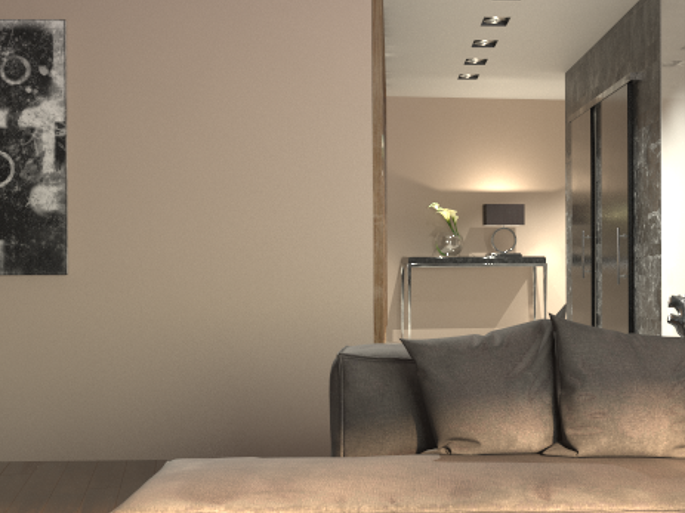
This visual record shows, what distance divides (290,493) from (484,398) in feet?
2.14

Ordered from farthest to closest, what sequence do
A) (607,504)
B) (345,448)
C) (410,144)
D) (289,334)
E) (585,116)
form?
(410,144) > (585,116) > (289,334) > (345,448) > (607,504)

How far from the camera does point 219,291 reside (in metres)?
6.08

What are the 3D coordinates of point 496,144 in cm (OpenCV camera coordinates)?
(160, -116, 1337)

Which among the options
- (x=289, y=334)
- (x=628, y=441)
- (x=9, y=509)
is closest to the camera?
(x=628, y=441)

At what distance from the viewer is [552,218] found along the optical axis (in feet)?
44.1

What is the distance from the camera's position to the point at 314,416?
19.9ft

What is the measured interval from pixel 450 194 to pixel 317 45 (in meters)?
7.38

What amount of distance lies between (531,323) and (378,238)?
9.05 ft

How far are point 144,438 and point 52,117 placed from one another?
1527mm

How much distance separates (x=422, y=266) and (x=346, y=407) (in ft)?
30.0

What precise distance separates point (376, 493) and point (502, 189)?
10.5m

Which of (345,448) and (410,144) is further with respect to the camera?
(410,144)

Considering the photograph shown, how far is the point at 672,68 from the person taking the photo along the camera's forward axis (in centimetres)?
701

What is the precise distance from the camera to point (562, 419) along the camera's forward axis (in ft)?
11.3

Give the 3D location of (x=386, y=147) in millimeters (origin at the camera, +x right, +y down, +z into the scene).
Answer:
(459, -1113, 13242)

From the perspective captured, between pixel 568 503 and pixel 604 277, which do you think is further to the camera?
pixel 604 277

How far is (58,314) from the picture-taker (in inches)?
241

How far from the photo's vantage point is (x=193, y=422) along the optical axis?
609 cm

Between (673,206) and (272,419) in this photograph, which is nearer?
(272,419)

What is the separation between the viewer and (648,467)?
3.24 m

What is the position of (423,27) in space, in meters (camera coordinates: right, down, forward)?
(0.57, -1.59, 9.03)

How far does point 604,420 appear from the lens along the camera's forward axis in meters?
3.38
